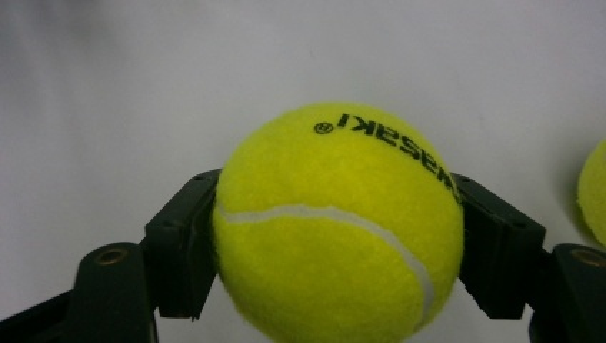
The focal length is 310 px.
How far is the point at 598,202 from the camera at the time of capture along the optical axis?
4.70 inches

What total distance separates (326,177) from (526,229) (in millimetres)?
46

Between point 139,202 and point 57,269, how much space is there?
4.5 centimetres

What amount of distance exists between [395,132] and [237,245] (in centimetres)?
4.4

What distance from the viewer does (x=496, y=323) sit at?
12.7 cm

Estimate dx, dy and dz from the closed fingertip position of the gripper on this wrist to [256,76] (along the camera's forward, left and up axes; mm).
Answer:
(48, 33, 56)

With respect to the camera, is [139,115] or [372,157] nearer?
[372,157]

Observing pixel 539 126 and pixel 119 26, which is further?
pixel 119 26

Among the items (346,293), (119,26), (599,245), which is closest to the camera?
(346,293)

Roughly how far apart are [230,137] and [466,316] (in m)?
0.131

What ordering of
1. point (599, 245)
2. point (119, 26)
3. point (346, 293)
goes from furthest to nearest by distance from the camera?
point (119, 26) > point (599, 245) > point (346, 293)

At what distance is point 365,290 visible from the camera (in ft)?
0.198

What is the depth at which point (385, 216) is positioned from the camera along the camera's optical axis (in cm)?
6.0

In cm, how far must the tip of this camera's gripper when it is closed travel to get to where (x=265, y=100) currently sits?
6.7

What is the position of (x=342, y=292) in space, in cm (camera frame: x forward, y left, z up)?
(6.1, -0.8, -2.4)

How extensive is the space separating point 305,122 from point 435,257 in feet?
0.133

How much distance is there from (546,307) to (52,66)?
22.7 centimetres

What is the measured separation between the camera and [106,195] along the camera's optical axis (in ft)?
0.479

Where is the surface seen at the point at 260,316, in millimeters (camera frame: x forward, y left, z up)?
(68, 9, -32)

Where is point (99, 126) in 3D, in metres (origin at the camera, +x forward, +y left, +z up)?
(0.155, 0.102, 0.022)

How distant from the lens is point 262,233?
6.5 cm

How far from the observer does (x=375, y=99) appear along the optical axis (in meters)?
0.156

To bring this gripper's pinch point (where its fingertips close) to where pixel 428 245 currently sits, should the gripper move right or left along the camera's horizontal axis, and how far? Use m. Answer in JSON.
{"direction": "right", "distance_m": 0.017}

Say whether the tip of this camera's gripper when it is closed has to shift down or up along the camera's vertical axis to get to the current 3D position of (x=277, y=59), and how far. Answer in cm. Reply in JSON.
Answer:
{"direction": "up", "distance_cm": 6.5}

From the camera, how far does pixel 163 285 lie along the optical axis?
69 mm

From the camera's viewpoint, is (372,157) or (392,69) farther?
(392,69)

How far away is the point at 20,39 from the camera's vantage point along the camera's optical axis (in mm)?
169
